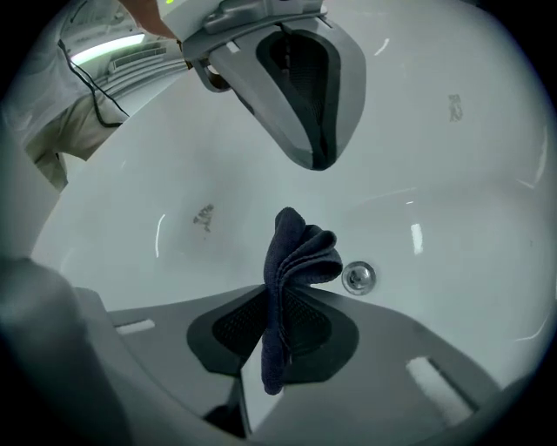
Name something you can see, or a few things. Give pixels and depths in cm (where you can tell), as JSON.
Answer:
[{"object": "cloth", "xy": [300, 253], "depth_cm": 10.4}, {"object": "drain", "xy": [358, 277]}]

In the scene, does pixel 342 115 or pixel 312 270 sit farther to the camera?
pixel 312 270

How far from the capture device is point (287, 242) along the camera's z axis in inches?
4.35

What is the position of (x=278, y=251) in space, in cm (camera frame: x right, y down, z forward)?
(0.0, 2.6, 10.9)

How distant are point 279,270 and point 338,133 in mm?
101

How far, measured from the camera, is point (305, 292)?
3.31 inches

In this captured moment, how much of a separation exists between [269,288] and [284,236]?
4.6 cm

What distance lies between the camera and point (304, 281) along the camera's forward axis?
0.100 meters

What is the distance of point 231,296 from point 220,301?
0.012 metres

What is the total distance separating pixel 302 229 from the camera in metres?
0.112

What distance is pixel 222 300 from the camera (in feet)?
0.238

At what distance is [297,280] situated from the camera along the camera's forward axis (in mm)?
101

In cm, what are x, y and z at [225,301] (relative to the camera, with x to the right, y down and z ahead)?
(-3.3, 5.1, 7.2)

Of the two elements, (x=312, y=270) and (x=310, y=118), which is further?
(x=312, y=270)

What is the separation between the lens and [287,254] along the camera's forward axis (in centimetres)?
10.7

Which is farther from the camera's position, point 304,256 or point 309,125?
point 304,256

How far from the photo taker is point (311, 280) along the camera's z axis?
3.98 inches

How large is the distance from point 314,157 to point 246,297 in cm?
9.7
